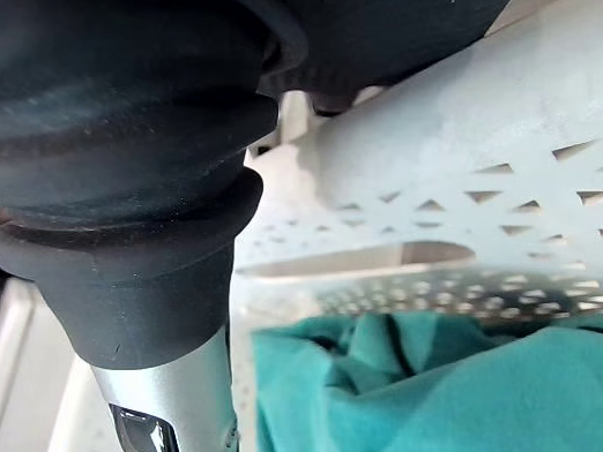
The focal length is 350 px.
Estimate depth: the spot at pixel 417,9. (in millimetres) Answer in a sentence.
Measured from the camera, the spot at pixel 417,9 is 71 millimetres away.
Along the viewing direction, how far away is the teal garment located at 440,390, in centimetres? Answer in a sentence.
From the lens, the teal garment located at 440,390 is about 13.7 centimetres away.
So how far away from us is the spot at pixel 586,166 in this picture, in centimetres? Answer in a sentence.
The camera is separated from the spot at pixel 586,166 by 8.0 centimetres.
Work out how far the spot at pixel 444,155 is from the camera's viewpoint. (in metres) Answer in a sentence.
Relative to the camera, the spot at pixel 444,155 sits at a depth of 0.086 metres.
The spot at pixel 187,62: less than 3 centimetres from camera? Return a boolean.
false
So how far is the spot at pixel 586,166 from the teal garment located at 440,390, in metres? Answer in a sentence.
The distance separating the spot at pixel 586,166 and the teal garment located at 440,390 is roughly 0.095 metres.
